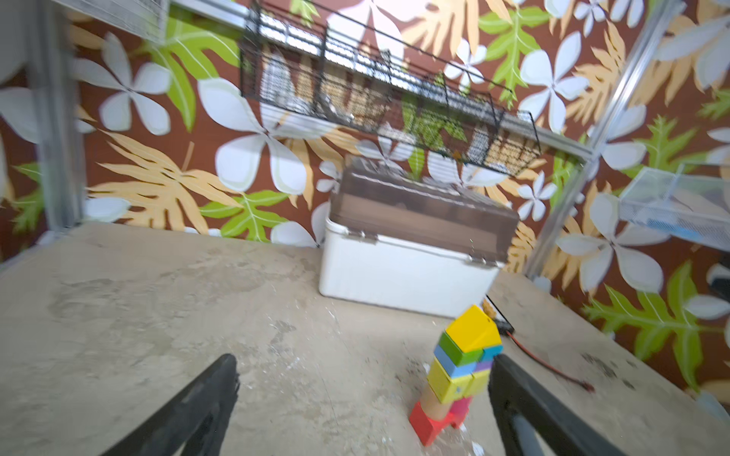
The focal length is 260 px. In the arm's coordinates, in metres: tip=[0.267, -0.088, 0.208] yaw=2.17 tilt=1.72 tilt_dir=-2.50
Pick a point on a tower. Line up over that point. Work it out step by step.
Tower: at (462, 368)
Going straight down, the gripper lands: below the picture
Offset right in the picture ≈ 0.129 m
Offset up in the picture ≈ 0.124 m
Picture right, in the arm's axes = (cos(yaw), sin(yaw)) = (cos(2.17), sin(2.17)) = (-0.564, 0.826)
Picture up, in the arm's axes = (-sin(yaw), cos(yaw)) = (-0.826, -0.564)
Move = offset right * picture right + offset up * picture up = 0.129 * (-0.564, 0.826) + 0.124 * (-0.826, -0.564) = (-0.175, 0.037) m
New position = tip + move = (0.267, -0.088) + (-0.175, 0.037) = (0.092, -0.051) m
Length of the move = sqrt((-0.175)^2 + 0.037^2) = 0.179 m
Lined up already (within 0.02 m)? 0.179 >= 0.02, so no
